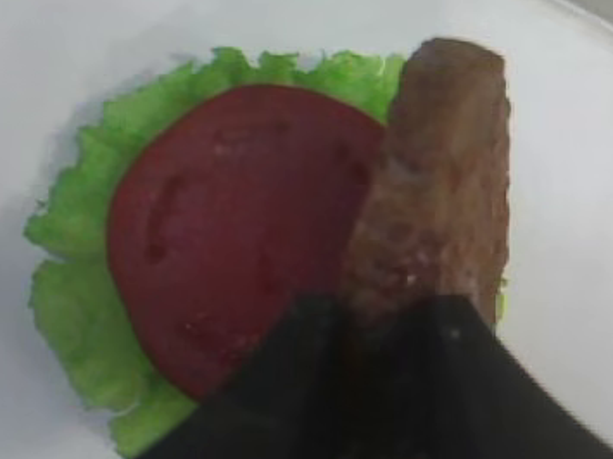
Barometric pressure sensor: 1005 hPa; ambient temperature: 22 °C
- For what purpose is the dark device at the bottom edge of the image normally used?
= It is normally used to grasp and move objects.
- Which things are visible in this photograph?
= A green lettuce leaf, a red tomato-like slice, a brown patty, a dark gripper and a white surface are visible.
- what is the distance from camera to the surface at (x=227, y=237) minus the distance to the surface at (x=358, y=408)
Use cm. Just the number.
= 9.1
- please estimate depth for the red tomato disc located at (x=232, y=230)
Use cm. Just the number.
= 21.2
- Tell me the distance from the viewpoint to the surface at (x=467, y=12). Use cm. Just the number.
= 23.5
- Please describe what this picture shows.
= A brown patty is held on its edge by a dark gripper beside a red tomato-like disc resting on green lettuce, all above a white surface.
- Tell me if the brown patty located at (x=430, y=213) is nearer to the camera than 6 centimeters.
= no
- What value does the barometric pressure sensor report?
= 1005 hPa
